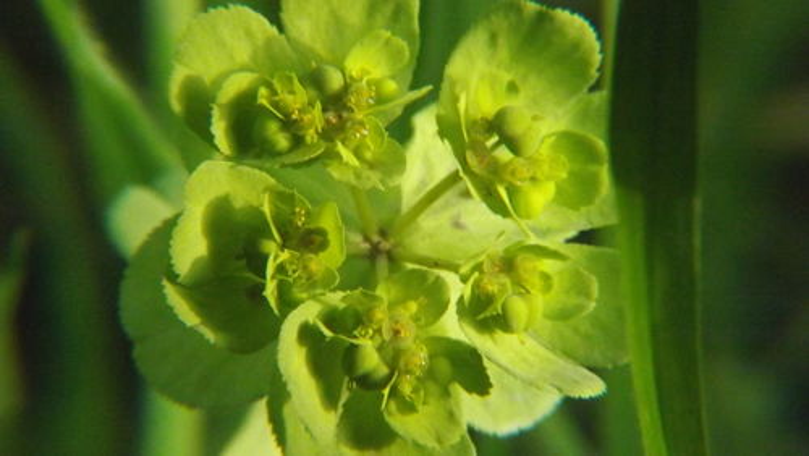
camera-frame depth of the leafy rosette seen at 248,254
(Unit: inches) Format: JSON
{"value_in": 4.4}
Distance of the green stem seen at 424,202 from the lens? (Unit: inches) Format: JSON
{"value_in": 4.6}
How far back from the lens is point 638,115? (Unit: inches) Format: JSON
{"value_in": 4.4}
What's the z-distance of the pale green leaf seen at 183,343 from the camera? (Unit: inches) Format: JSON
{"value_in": 4.7}
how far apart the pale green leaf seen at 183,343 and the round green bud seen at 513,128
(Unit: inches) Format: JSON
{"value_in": 1.0}
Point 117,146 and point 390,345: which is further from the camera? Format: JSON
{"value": "point 117,146"}
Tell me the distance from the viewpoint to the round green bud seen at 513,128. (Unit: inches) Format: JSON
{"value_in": 4.4}
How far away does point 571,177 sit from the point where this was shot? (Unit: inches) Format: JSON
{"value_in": 4.6}
